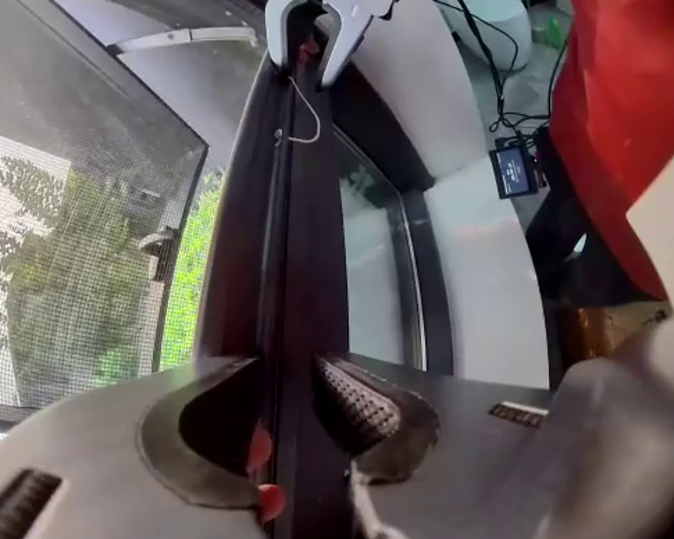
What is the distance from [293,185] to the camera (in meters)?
0.126

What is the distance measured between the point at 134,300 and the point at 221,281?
381 millimetres

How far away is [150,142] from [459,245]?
93.3cm

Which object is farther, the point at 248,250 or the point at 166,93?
the point at 166,93

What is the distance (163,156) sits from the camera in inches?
13.64

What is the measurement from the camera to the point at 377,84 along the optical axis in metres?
0.399

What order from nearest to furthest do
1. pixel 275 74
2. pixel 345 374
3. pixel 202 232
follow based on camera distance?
pixel 345 374 < pixel 275 74 < pixel 202 232

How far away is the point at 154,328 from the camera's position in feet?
1.017

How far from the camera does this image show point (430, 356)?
633mm

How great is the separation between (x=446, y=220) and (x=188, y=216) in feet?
2.633

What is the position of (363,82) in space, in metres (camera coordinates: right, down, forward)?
(0.082, -0.430, 0.390)

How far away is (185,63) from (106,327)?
0.572m

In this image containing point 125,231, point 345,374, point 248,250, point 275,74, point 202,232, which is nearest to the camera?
point 345,374

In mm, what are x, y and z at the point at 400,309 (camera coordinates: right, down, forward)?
(221, 137, 732)

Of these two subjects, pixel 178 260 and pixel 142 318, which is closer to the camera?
pixel 142 318

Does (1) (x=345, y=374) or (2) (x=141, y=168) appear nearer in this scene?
(1) (x=345, y=374)

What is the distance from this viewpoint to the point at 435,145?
0.610 metres

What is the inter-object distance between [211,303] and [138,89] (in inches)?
21.51

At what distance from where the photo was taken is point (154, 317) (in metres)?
0.314

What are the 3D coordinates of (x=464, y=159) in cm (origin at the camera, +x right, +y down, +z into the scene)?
(48.9, -39.1, 68.7)

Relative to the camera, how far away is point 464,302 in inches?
24.99

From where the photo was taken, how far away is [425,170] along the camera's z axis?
0.709 m

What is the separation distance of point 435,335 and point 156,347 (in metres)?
0.735
